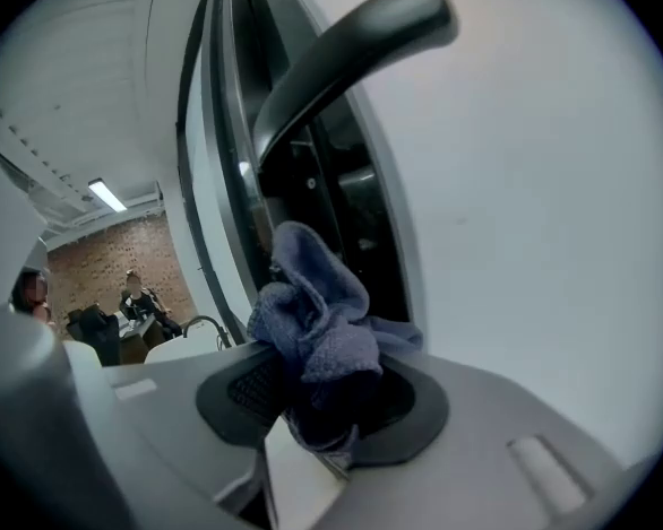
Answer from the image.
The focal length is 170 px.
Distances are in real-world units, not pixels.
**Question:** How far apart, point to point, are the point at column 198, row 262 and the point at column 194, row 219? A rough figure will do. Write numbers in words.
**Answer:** Three feet.

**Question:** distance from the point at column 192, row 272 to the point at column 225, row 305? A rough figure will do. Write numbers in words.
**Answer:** Four feet.

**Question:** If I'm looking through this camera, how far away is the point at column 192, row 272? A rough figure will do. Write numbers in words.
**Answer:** Seven feet.

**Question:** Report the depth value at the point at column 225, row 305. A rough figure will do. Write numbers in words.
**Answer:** Five feet.

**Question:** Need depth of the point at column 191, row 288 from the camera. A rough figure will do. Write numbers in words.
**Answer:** Seven feet.

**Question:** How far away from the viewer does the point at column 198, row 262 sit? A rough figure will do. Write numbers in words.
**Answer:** Seven feet.

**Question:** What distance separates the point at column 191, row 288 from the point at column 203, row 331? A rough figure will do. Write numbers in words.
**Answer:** Four feet.

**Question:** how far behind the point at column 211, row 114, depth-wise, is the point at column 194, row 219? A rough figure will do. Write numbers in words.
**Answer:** Four feet.

